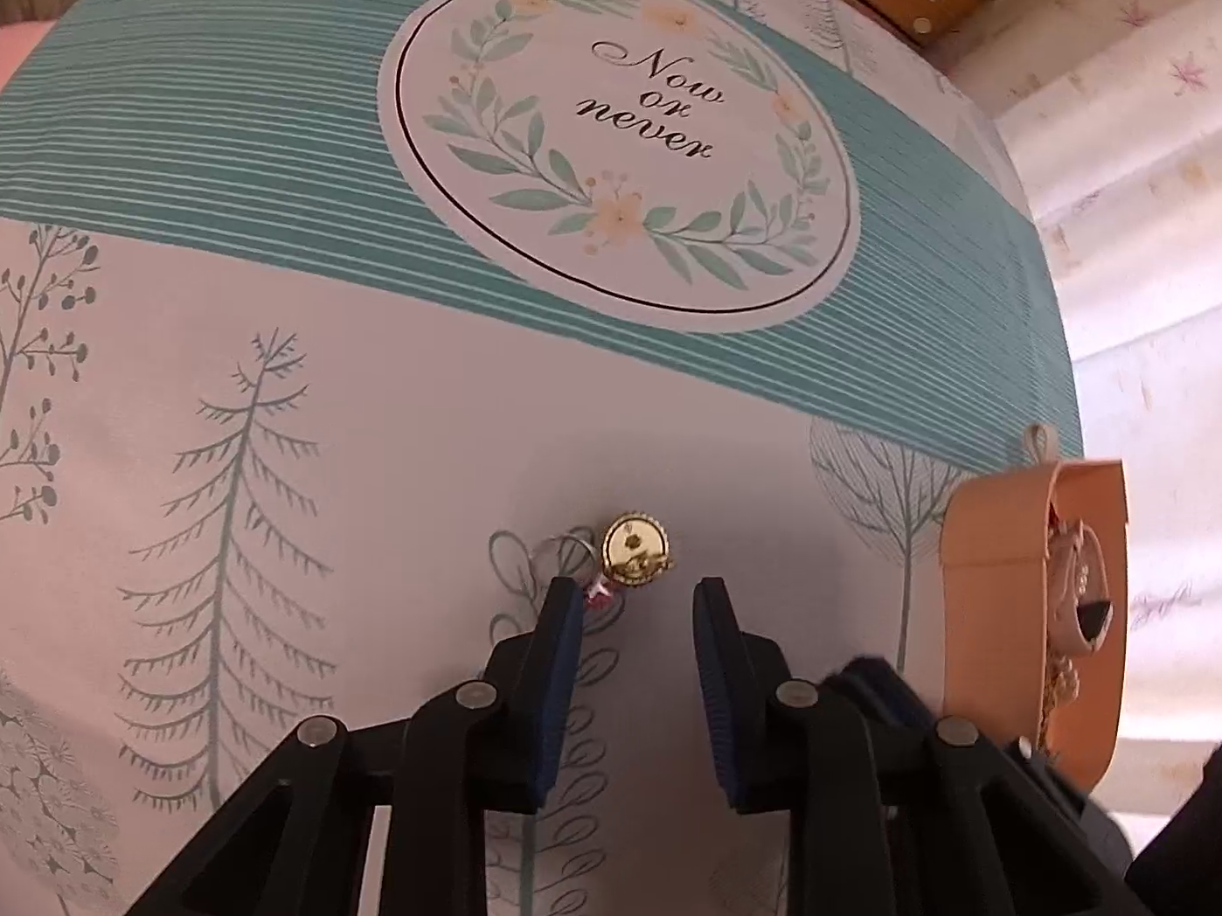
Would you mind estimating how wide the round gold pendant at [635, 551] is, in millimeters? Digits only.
19
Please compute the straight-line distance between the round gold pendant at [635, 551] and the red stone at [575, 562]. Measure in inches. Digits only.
0.6
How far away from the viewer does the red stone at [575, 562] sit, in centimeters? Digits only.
13.3
